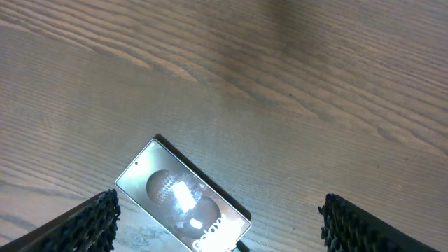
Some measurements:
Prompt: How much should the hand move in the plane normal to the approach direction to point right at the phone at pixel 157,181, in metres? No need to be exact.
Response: 0.08 m left, 0.11 m down.

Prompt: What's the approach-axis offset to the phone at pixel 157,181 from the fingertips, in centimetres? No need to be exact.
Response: 15 cm.

